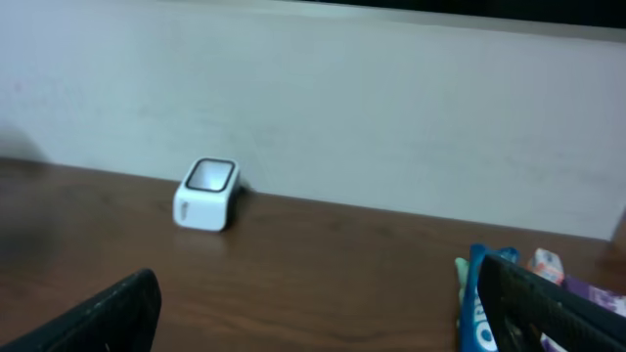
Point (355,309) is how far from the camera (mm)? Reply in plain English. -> Point (355,309) sits 406 millimetres from the camera.
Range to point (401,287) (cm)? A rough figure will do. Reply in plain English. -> The estimated depth of point (401,287) from the camera is 45 centimetres.
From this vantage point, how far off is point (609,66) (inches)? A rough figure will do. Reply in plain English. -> Looking through the camera, point (609,66) is about 20 inches away.
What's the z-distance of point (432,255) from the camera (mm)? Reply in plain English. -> The camera sees point (432,255) at a depth of 532 millimetres.
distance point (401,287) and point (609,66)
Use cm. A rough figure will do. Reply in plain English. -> A straight line from point (401,287) to point (609,66) would be 50 centimetres long.
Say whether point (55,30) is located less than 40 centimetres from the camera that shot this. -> no
